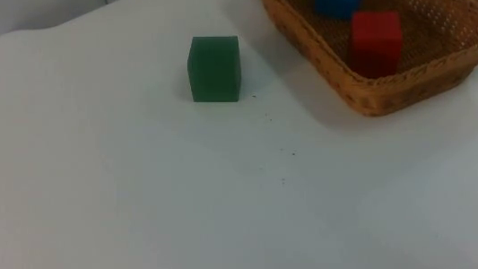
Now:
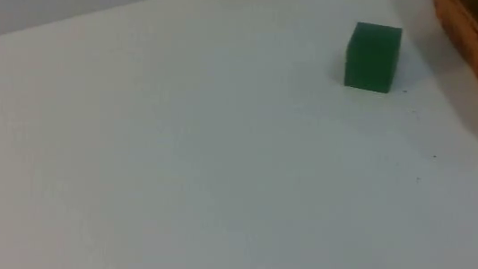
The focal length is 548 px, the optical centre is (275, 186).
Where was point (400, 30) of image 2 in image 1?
[236, 38]
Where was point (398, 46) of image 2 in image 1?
[237, 53]
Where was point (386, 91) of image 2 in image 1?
[236, 99]
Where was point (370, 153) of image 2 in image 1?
[234, 164]
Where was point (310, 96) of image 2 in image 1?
[162, 119]
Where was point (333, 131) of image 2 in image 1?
[192, 149]
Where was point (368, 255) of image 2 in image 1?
[251, 266]
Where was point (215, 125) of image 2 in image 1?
[66, 170]
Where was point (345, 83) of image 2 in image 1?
[194, 99]
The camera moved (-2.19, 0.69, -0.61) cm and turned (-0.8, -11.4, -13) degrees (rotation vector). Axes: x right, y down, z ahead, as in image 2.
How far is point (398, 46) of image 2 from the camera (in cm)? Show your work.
Same point in image 1: (237, 53)
Lens distortion: small
Corrected for the turn = (237, 53) rotated by (0.8, 11.4, 13) degrees = (378, 51)
Shift in x = 378 - 398 = -20 px
Pixels from centre = 378 - 275 = 103 px
Depth = (focal length · move right - pixels from centre · move ahead) / shift = (548 · (-2.19) - 103 · (-0.61)) / (-20) = (-1200.12 - (-62.83)) / (-20) = -1137.29 / (-20) = 56.9 cm
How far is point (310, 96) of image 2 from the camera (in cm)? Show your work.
Same point in image 1: (162, 119)
Lens distortion: small
Corrected for the turn = (162, 119) rotated by (0.8, 11.4, 13) degrees = (290, 101)
Shift in x = 290 - 310 = -20 px
Pixels from centre = 290 - 275 = 15 px
Depth = (focal length · move right - pixels from centre · move ahead) / shift = (548 · (-2.19) - 15 · (-0.61)) / (-20) = (-1200.12 - (-9.15)) / (-20) = -1190.97 / (-20) = 59.5 cm
